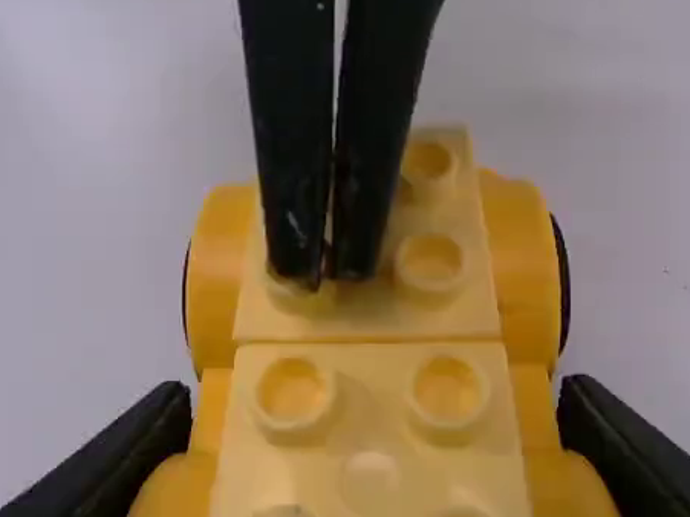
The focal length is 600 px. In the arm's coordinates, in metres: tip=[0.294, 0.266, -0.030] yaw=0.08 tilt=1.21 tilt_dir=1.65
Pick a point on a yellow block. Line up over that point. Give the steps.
Yellow block: at (383, 447)
Going straight down, the gripper lands at: (381, 413)
Gap right in the picture ≈ 0.001 m
Gap up in the picture ≈ -0.016 m
Picture right, in the arm's axes = (cos(yaw), sin(yaw)) = (cos(0.08), sin(0.08)) = (0.997, 0.080)
Picture up, in the arm's axes = (-sin(yaw), cos(yaw)) = (-0.080, 0.997)
Move = gap right × picture right + gap up × picture up = 0.001 × (0.997, 0.080) + (-0.016) × (-0.080, 0.997) = (0.002, -0.016) m
Goal = tip + move = (0.294, 0.266) + (0.002, -0.016) = (0.296, 0.250) m
Length of the move = √(0.002² + (-0.016)²) = 0.016 m
Lined up to begin with (within 0.02 m)? 0.016 < 0.02, so yes
